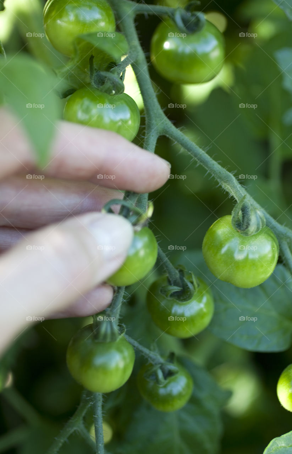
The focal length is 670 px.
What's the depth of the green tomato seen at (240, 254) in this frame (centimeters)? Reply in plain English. Roughly 22.0 centimetres from the viewpoint.
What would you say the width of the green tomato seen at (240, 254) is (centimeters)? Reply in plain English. Probably around 2.5 centimetres.
